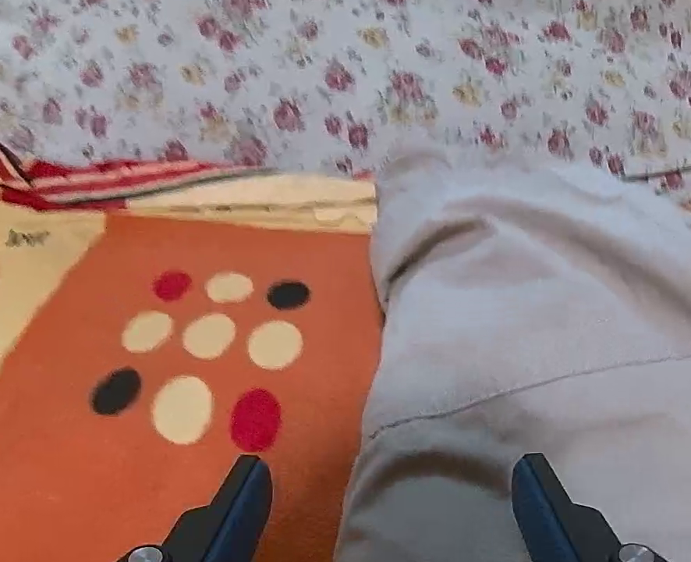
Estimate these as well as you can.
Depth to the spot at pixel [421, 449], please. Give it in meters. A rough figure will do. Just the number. 0.14
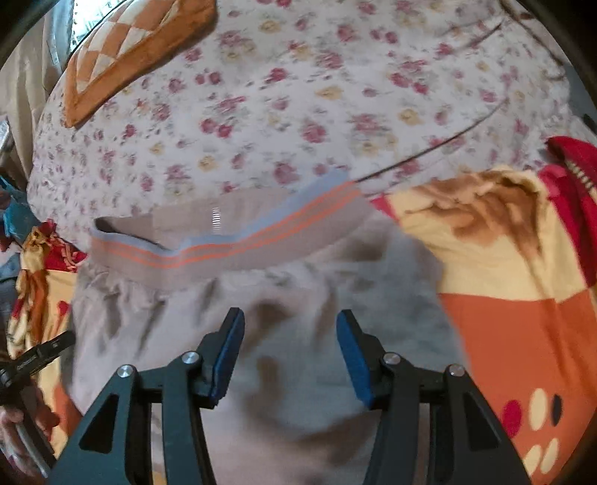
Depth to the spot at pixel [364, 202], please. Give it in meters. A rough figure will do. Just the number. 0.18
